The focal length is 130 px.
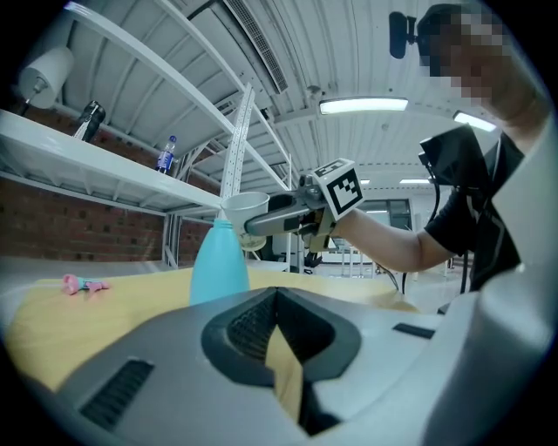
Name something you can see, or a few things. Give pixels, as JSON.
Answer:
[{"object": "bare brick wall", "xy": [52, 231]}]

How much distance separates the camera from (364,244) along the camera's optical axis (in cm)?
22.7

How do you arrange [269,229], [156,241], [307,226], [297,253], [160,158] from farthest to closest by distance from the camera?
[297,253]
[156,241]
[160,158]
[307,226]
[269,229]

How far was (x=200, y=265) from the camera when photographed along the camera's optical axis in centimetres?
13.3

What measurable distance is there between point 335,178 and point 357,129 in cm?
273.4

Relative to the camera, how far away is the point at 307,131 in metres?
2.12

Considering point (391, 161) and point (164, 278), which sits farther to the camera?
point (391, 161)

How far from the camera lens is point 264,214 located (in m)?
0.20

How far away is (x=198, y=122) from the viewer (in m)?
0.52

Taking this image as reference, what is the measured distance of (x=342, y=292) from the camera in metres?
0.26

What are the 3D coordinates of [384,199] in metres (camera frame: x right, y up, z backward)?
(4.000, 0.922, -4.136)

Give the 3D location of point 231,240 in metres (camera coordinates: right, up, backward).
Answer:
(-0.056, -0.021, -0.155)

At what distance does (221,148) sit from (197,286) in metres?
1.53

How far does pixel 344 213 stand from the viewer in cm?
18.8

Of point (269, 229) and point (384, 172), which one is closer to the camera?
point (269, 229)

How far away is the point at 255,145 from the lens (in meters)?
1.26

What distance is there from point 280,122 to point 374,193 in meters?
4.42

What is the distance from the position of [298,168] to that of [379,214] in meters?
3.61
